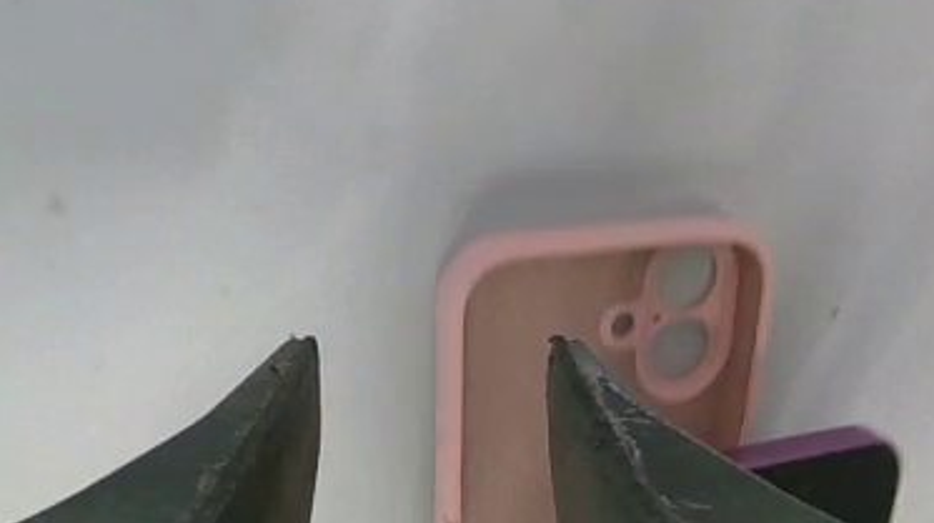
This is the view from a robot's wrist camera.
- What is the current distance between the fingertips and the pink phone case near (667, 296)?
A) 18.2 centimetres
B) 12.1 centimetres
C) 8.1 centimetres
D) 27.4 centimetres
- C
